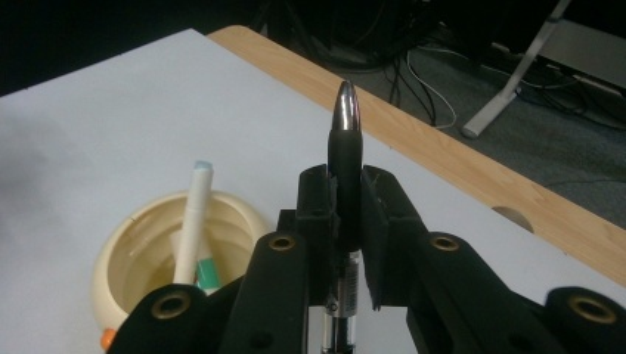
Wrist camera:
Query: quick check: the white marker @ (194,221) or the black pen @ (344,168) closer to cam?
Result: the black pen
Query: depth of the surface at (505,25)
No need to be exact.
Result: 1.5 m
Query: Please tell me the depth of the surface at (313,49) as seen from the camera. No need to be exact.
Result: 1.5 m
Query: depth from camera for the surface at (620,98)
No need to be exact.
Result: 1.6 m
Query: depth of the surface at (269,183)
No need to be exact.
Result: 0.3 m
Query: How far is the surface at (535,33) from me, looking through this camera? No need to be exact.
Result: 1.5 m
Query: Determine whether the surface at (418,58) is located at a distance greater than 3 m from the camera. Answer yes or no.
Result: no
Query: What is the distance between the camera and the surface at (436,36)? No need to be exact.
Result: 1.9 m
